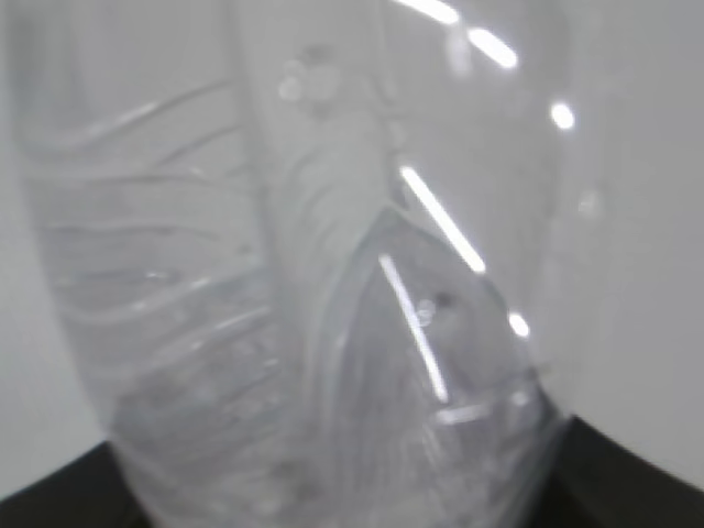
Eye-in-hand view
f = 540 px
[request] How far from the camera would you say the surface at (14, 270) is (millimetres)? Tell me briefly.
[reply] The estimated depth of the surface at (14, 270) from the camera is 283 millimetres.
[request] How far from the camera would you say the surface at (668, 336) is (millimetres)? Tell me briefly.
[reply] The estimated depth of the surface at (668, 336) from the camera is 288 millimetres.
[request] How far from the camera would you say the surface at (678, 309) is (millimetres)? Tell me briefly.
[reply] The estimated depth of the surface at (678, 309) from the camera is 289 millimetres.
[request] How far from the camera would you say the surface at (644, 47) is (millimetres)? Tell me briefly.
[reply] The estimated depth of the surface at (644, 47) from the camera is 325 millimetres.
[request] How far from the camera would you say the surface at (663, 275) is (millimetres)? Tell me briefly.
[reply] The estimated depth of the surface at (663, 275) from the camera is 294 millimetres.
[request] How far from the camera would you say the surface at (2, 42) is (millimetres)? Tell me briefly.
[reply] The estimated depth of the surface at (2, 42) from the camera is 277 millimetres.
